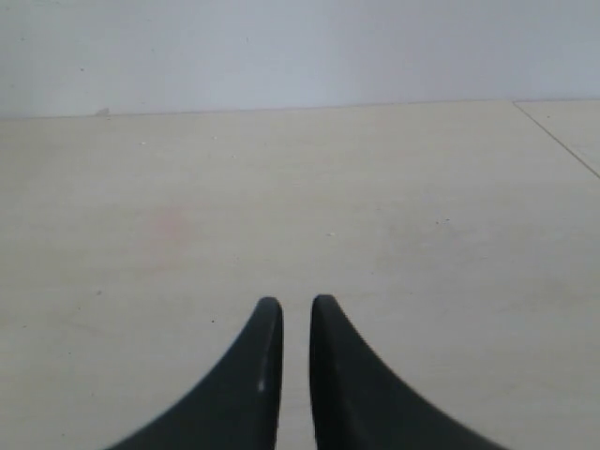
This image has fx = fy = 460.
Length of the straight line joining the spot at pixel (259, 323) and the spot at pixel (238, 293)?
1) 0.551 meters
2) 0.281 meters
2) 0.281 meters
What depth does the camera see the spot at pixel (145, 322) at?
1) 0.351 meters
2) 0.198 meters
1) 0.351 meters
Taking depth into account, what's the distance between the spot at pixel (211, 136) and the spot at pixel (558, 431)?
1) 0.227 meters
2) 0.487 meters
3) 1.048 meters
2) 0.487 meters
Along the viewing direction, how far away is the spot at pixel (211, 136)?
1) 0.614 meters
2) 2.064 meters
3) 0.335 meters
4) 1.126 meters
1) 0.614 meters
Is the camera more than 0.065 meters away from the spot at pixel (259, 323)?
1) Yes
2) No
1) Yes
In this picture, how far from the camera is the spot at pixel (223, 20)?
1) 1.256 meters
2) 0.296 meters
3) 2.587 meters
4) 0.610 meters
4) 0.610 meters
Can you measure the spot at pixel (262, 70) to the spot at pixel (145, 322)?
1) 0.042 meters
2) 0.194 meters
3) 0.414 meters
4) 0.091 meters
3) 0.414 meters
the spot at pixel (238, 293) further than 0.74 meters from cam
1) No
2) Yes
1) No
